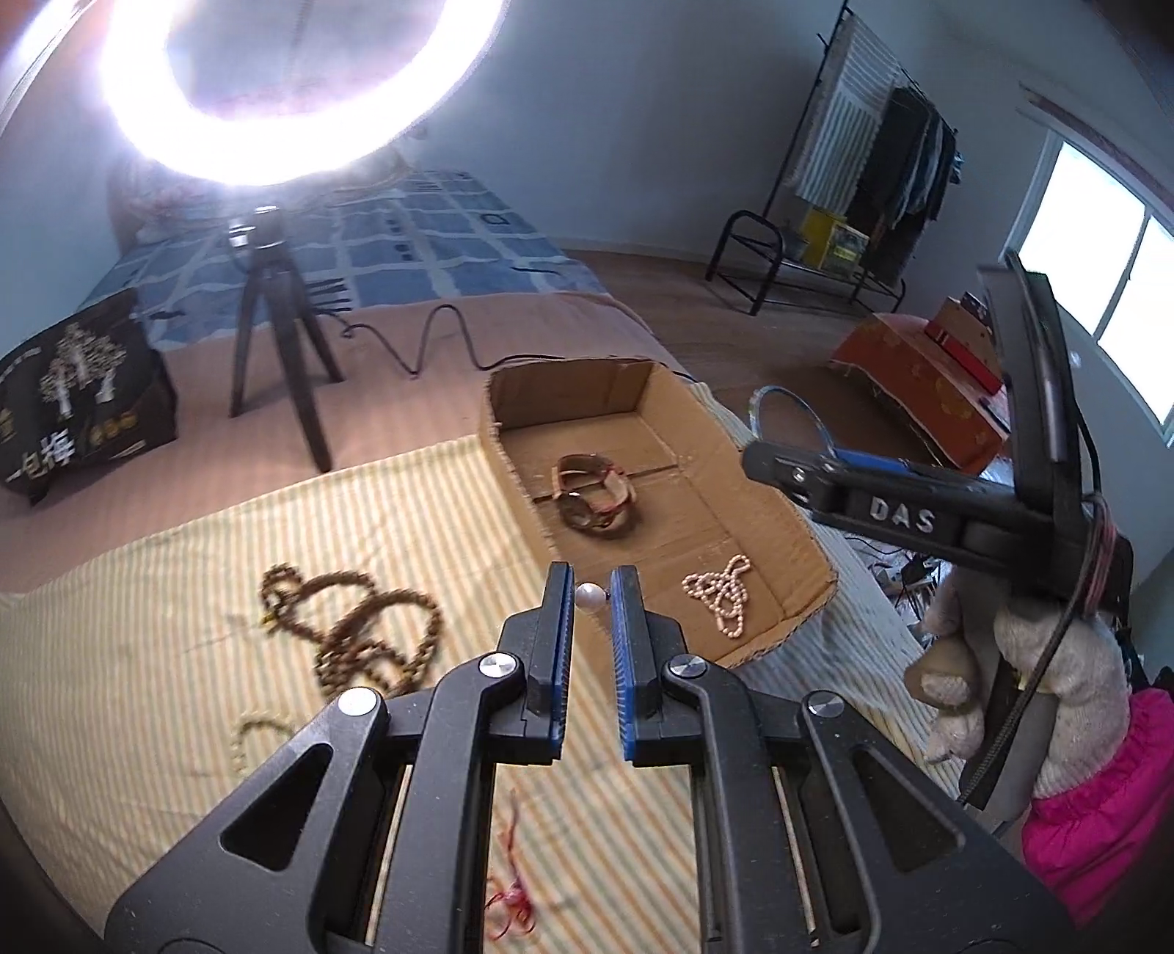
**Does the brown-strapped watch surpass 1 inch in width? (Y/N)**
Y

**Which is closer: the black tripod seen at (x=275, y=279), the cardboard box seen at (x=629, y=412)? Tell me briefly.**
Going with the black tripod.

